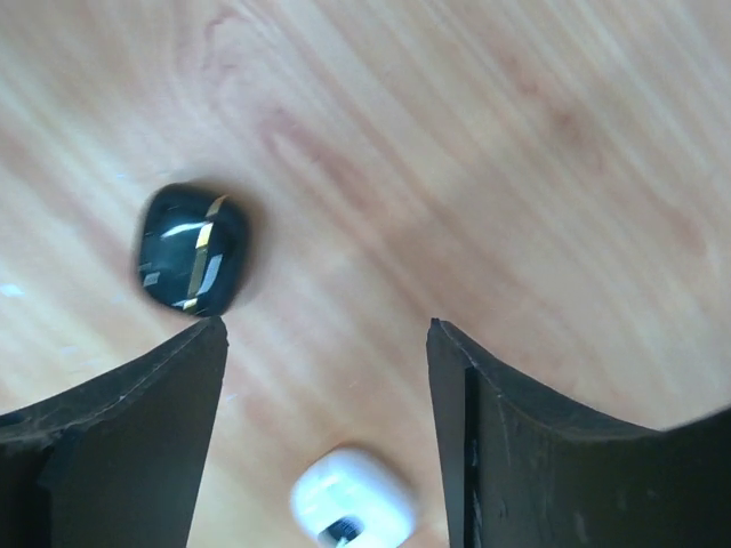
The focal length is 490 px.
[INFO] the white charging case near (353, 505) lateral side vs the fingertips: right
